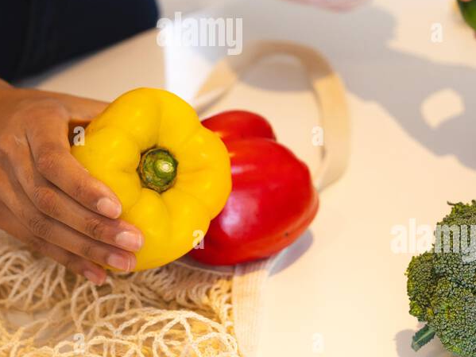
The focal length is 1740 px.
1. How much distance separates the camera from the red bell pepper seen at x=257, y=193, in metres? Answer in a sentence.
From where the picture was taken, the red bell pepper seen at x=257, y=193 is about 0.927 metres away.
2. How much distance separates the camera from the yellow bell pepper seen at x=159, y=169, in metres? Answer in a sentence.
From where the picture was taken, the yellow bell pepper seen at x=159, y=169 is about 0.893 metres away.
3. How much distance separates the camera from the spot at pixel x=293, y=203, in metres? Answer in a sentence.
From where the picture was taken, the spot at pixel x=293, y=203 is about 0.935 metres away.
4. How much distance separates the camera from the spot at pixel x=46, y=273, in metres? Answer in a sentence.
From where the picture was taken, the spot at pixel x=46, y=273 is about 0.926 metres away.
5. How much distance separates the camera from the spot at pixel x=365, y=218, in metres? Answer in a sentence.
From where the picture was taken, the spot at pixel x=365, y=218 is about 0.987 metres away.
6. How much distance separates the camera from the spot at pixel x=425, y=35, in metres? Answer in a sentence.
From where the picture was taken, the spot at pixel x=425, y=35 is about 1.188 metres away.
7. dist the spot at pixel x=365, y=218 to the yellow bell pepper seen at x=159, y=169, in metres? Answer in a sentence.
Between the spot at pixel x=365, y=218 and the yellow bell pepper seen at x=159, y=169, the distance is 0.151 metres.
